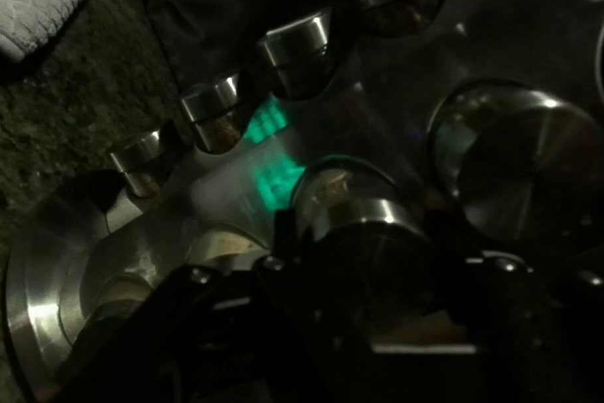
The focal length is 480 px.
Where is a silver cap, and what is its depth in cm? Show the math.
Position in the image: (299, 37)
Opposite edges: (261, 54), (330, 27)
Apparent span = sqrt((330 - 261)^2 + (54 - 27)^2) = 74 px
Real span ≈ 3.7 cm
Depth = focal length * real span / apparent span = 480 * 3.7 / 74 = 24.0 cm
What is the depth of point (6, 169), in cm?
28.7
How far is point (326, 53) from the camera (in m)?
0.25
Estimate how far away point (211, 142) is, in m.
0.26
